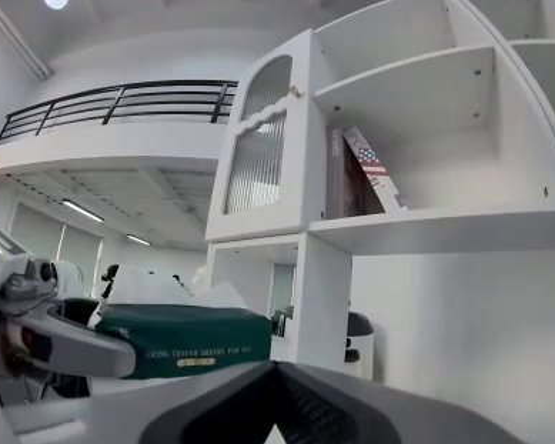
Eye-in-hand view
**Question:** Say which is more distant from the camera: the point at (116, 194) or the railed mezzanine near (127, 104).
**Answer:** The point at (116, 194).

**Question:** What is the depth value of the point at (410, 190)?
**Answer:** Roughly 502 millimeters.

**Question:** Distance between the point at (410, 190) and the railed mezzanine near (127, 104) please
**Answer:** Roughly 3415 millimeters.

